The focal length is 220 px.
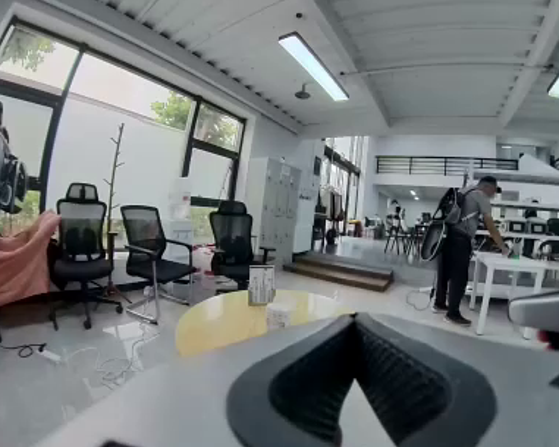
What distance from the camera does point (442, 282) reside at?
2.00m

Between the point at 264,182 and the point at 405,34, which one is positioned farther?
the point at 264,182

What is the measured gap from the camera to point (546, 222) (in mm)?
1545

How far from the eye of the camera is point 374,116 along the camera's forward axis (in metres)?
3.40

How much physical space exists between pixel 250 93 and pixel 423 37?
8.690ft

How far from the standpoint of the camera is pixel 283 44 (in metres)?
1.67

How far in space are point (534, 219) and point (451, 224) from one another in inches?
59.71

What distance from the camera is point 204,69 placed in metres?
2.68

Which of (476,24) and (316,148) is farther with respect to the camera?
(316,148)

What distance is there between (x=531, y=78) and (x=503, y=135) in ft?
4.78

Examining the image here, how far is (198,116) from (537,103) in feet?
16.21

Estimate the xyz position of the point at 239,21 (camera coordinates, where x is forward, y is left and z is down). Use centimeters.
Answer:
(182.5, 54.3, -201.6)

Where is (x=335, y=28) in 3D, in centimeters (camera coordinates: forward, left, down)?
(153.1, -38.3, -175.0)

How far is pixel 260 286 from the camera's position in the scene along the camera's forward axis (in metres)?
0.85

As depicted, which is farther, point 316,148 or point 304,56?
point 316,148

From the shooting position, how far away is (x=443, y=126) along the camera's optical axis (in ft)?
8.99

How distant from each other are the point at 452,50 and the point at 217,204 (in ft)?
12.65

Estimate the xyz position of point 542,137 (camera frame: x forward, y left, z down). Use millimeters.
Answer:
(1677, -3857, -1312)

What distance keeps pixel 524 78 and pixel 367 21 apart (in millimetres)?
1854

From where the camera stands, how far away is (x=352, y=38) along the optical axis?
1.76 meters

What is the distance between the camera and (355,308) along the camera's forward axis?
2396 millimetres

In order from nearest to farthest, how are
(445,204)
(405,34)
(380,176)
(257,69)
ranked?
(405,34), (445,204), (257,69), (380,176)

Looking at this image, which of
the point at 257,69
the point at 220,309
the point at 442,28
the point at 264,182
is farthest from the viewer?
the point at 264,182
